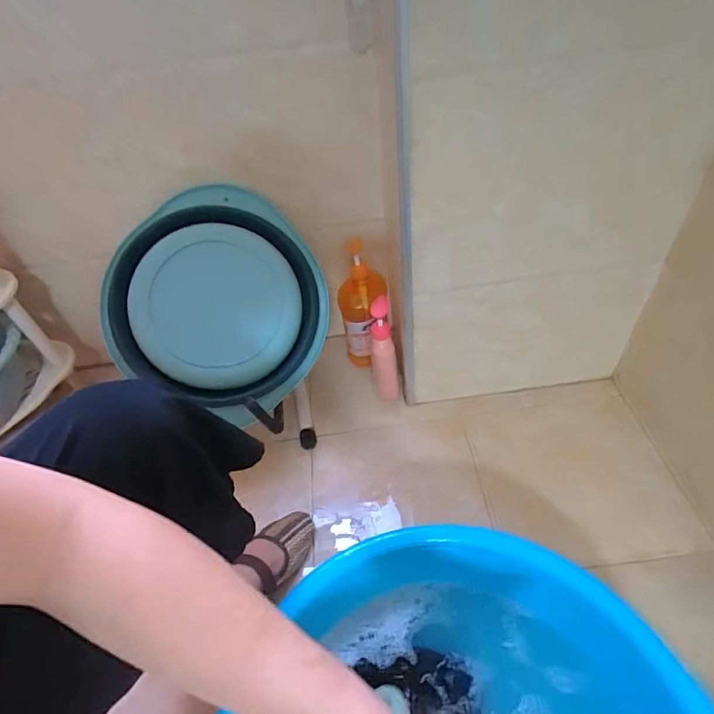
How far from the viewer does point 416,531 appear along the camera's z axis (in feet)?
1.885

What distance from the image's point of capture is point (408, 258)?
2.299 feet

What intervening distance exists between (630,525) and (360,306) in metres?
0.579

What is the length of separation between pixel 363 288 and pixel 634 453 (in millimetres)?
558

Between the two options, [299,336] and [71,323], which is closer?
[299,336]

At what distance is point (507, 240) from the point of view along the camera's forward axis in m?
0.647

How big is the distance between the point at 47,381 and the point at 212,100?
0.658m

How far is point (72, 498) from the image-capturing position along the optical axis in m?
0.249

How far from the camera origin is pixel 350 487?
0.813m

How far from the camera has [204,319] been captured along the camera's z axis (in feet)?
2.429

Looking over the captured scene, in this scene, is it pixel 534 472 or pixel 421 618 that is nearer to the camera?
pixel 421 618

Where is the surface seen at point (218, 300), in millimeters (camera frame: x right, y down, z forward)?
(-231, -94, 745)

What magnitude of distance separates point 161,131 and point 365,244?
0.426m

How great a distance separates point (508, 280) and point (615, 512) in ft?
1.351

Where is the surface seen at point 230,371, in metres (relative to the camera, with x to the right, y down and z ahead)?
(-0.211, 0.025, 0.743)

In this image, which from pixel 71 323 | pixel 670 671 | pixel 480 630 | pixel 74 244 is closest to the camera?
pixel 670 671

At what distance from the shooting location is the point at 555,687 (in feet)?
1.715

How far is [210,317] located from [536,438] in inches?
24.18

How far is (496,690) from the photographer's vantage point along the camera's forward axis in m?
0.527

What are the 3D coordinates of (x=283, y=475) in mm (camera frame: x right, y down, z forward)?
(-135, 218, 825)

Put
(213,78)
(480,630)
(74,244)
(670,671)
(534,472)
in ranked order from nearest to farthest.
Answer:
(670,671), (480,630), (213,78), (534,472), (74,244)

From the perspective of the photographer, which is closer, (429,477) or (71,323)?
(429,477)

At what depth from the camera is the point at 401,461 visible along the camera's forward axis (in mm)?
836
